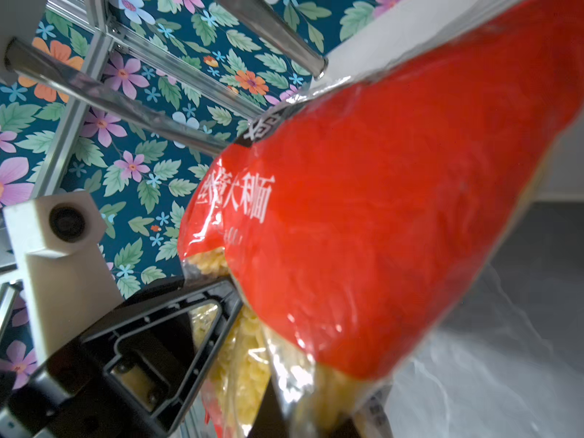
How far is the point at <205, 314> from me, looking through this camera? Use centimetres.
about 13.5 centimeters
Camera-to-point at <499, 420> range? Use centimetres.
about 16.5 centimeters
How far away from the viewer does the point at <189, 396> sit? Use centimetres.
about 12.9 centimeters
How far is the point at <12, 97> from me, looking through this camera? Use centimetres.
about 49.5 centimeters
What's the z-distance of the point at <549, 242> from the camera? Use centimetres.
about 16.3 centimeters
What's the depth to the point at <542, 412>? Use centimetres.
about 15.0 centimeters
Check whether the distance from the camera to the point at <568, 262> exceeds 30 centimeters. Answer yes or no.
no
